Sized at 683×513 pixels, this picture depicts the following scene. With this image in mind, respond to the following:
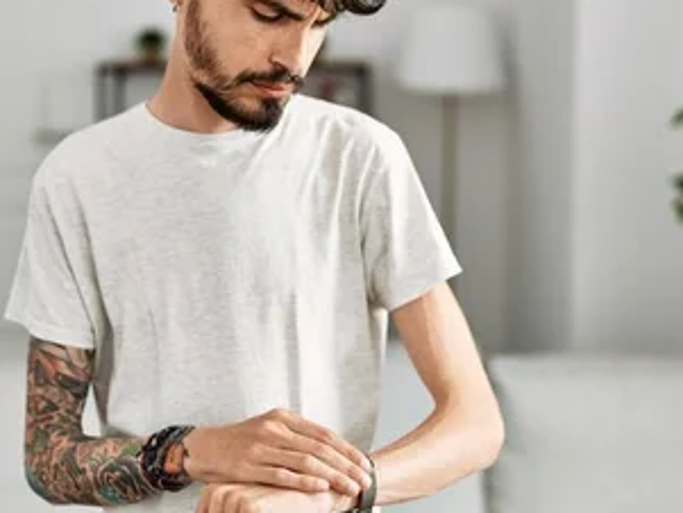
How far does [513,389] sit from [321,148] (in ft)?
5.63

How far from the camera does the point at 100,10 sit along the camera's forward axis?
18.0 ft

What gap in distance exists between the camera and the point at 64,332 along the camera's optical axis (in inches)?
44.6

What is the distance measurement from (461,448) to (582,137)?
2860 mm

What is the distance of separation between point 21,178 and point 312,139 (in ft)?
15.4

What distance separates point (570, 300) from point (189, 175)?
297 cm

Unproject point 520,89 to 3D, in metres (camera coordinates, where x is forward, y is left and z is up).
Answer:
(5.05, -0.67, 0.63)

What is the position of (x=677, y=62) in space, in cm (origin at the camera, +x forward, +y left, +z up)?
(375, -94, 54)

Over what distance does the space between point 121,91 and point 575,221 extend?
2.30 metres

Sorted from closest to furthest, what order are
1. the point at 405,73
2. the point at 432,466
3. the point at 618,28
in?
the point at 432,466, the point at 618,28, the point at 405,73

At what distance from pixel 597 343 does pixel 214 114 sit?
3.02 meters

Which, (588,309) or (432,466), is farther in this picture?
(588,309)

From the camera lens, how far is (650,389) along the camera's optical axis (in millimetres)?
2761

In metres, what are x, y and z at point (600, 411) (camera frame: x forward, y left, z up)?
(2.72, -0.52, -0.31)

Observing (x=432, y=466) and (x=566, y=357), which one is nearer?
(x=432, y=466)

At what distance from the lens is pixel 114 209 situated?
3.66ft

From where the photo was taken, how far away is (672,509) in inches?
106

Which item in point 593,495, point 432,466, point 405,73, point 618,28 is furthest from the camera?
point 405,73

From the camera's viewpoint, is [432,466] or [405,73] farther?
[405,73]

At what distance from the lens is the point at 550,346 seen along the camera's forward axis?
4.41 m

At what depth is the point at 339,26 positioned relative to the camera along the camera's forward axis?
540 centimetres

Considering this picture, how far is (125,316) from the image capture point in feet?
3.70

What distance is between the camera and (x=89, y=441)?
112 cm
